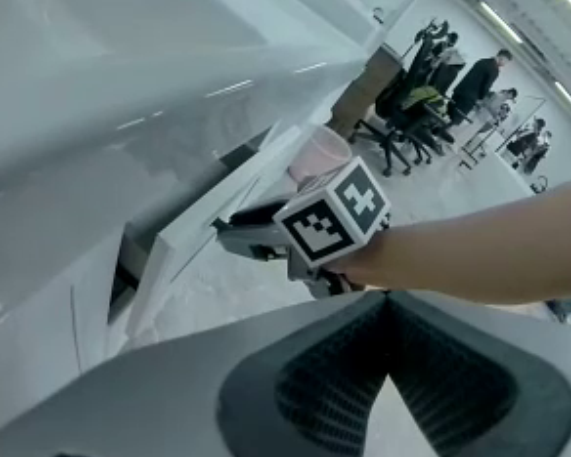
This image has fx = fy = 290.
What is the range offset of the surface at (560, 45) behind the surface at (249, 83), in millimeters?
about 2800 mm
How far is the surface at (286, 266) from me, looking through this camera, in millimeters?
about 1223 mm
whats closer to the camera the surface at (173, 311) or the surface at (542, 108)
the surface at (173, 311)
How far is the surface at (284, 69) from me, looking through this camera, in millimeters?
about 171 mm
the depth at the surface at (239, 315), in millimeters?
about 1004 mm
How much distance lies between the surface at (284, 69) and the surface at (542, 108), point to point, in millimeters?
about 5703 mm
